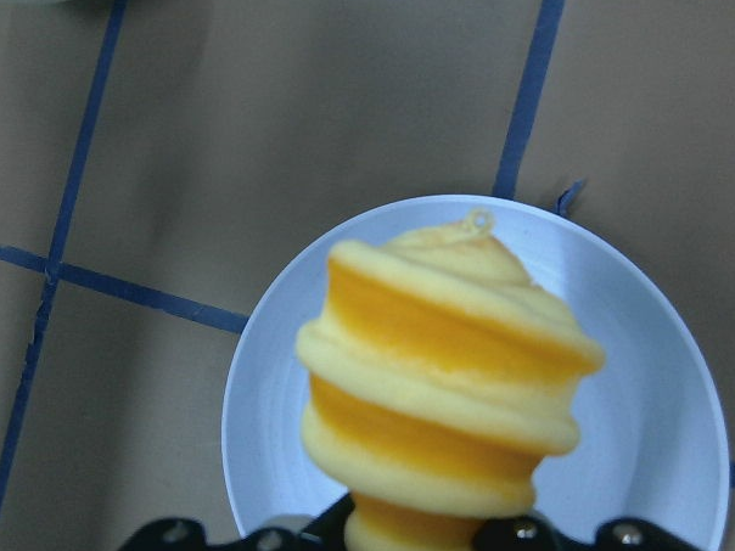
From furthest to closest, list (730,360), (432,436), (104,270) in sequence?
(104,270), (730,360), (432,436)

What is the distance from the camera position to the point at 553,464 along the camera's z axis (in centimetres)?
22.9

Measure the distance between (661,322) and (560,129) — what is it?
92 millimetres

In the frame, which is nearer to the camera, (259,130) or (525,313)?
(525,313)

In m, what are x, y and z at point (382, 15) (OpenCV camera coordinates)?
(0.007, -0.127, 0.274)

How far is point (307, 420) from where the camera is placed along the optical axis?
114 millimetres

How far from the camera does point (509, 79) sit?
0.822 feet

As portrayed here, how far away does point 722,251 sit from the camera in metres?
0.22

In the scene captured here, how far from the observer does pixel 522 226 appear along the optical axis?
224mm

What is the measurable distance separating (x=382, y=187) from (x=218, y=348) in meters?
0.12

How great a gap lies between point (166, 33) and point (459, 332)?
290 millimetres

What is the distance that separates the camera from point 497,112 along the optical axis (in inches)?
9.89

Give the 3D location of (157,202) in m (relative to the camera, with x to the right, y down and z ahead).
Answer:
(-0.114, -0.040, 0.308)

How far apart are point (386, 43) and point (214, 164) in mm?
108

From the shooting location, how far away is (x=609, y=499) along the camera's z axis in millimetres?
223

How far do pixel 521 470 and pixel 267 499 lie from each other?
0.587 feet

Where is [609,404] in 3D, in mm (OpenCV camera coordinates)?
(97, 52, 224)

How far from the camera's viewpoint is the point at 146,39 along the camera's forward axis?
12.62 inches

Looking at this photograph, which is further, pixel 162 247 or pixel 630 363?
pixel 162 247

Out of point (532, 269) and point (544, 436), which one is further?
point (532, 269)

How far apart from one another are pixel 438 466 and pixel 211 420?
211mm

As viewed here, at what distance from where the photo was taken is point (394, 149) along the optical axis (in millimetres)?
266

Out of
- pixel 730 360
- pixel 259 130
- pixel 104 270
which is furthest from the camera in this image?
pixel 104 270
